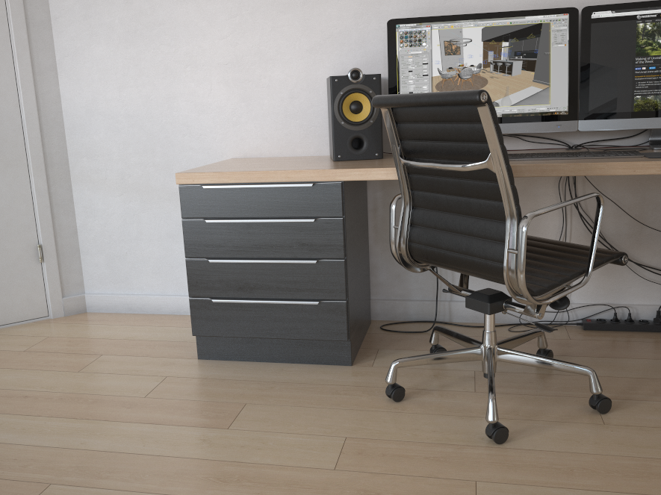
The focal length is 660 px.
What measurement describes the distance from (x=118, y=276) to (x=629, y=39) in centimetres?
247

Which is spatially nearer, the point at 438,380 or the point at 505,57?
the point at 438,380

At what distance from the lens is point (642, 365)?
7.89ft

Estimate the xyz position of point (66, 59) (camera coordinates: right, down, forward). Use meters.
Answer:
(-1.23, -0.88, 3.06)

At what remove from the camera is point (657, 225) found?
2697mm

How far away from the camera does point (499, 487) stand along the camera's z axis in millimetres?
1699

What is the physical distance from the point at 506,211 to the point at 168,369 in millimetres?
1442

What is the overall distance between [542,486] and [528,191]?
4.56ft

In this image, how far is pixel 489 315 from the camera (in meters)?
2.16

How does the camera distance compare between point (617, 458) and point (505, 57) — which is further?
point (505, 57)

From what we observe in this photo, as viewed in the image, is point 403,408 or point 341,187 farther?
point 341,187

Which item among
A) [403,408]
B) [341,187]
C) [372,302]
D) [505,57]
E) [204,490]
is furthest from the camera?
[372,302]

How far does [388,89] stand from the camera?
9.17 ft

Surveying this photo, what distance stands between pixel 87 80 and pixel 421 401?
2114 mm

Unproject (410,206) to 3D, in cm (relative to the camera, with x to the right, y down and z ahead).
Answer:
(26, -14, 220)

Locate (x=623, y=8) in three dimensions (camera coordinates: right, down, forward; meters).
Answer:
(1.08, -0.88, 2.45)

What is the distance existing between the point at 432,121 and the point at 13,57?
2079mm

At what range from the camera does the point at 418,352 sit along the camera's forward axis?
8.59 feet

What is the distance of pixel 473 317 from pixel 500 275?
1.05 metres

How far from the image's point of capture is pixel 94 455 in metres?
1.93

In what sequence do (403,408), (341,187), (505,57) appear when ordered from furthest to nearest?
1. (505,57)
2. (341,187)
3. (403,408)

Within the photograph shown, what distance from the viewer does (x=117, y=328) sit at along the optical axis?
9.99 feet

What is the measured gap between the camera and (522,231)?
178 cm
